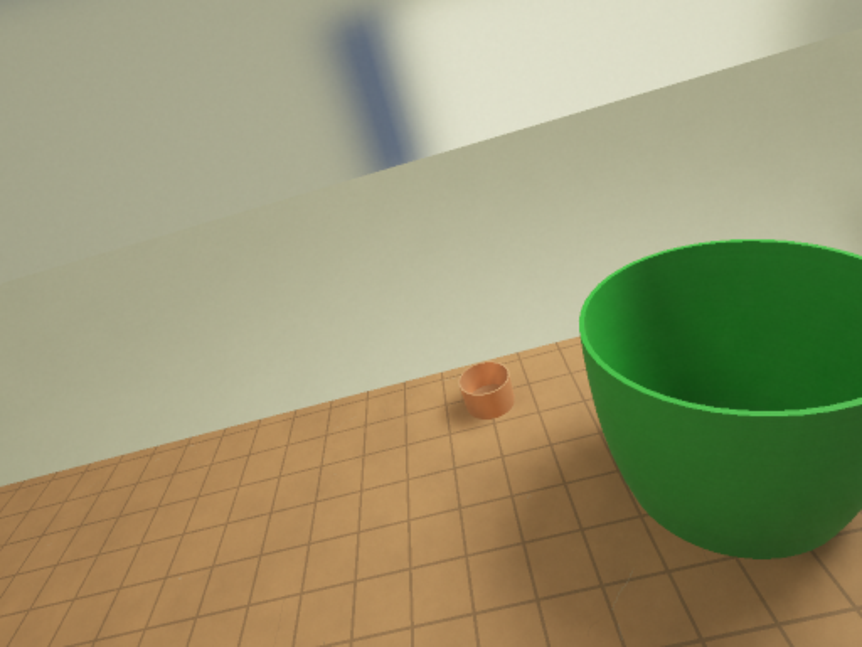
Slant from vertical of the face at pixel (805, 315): 4 degrees
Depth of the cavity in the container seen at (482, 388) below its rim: 1.3 in
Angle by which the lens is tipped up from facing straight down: 59 degrees
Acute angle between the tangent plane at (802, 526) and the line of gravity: 11 degrees
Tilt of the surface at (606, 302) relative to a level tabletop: 89 degrees
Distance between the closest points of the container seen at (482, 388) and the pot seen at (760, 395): 4.9 in
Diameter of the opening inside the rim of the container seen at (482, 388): 2.2 in
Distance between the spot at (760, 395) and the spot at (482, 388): 11.4 in
